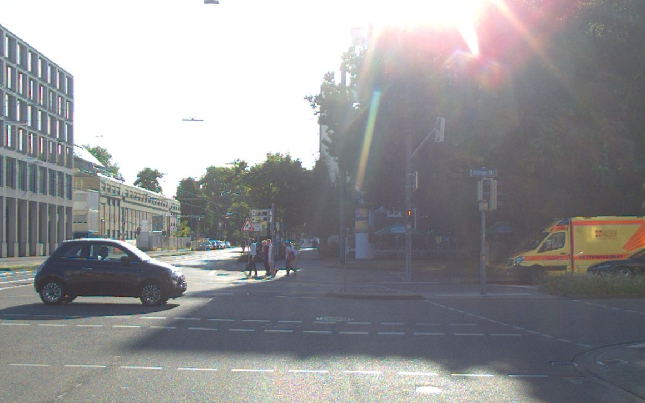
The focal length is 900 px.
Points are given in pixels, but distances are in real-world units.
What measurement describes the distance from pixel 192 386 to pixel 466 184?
35183mm

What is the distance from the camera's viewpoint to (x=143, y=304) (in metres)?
21.4

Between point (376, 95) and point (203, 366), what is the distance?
46296mm

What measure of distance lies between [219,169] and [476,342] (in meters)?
66.1

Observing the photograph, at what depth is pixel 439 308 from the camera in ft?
70.0

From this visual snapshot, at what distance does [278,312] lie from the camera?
19.8 metres

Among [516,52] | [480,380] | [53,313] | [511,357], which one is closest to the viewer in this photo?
[480,380]

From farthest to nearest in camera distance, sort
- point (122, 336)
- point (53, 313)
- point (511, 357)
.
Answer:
1. point (53, 313)
2. point (122, 336)
3. point (511, 357)

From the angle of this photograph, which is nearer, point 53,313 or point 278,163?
point 53,313

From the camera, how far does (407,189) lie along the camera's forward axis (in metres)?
40.7

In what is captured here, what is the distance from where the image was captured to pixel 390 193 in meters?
45.6

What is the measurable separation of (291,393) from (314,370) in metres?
1.78

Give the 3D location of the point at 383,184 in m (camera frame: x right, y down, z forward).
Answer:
(3.14, -0.82, 46.01)

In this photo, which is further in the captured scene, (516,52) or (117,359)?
(516,52)

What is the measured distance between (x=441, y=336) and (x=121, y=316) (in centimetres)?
677

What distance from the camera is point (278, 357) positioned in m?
12.6

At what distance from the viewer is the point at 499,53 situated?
144ft

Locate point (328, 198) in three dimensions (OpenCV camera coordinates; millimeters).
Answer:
(496, -229, 73022)

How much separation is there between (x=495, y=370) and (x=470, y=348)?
2.37 m

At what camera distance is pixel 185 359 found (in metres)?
12.2

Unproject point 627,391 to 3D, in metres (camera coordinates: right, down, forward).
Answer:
(3.49, 2.06, 10.11)

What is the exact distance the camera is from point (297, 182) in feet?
252
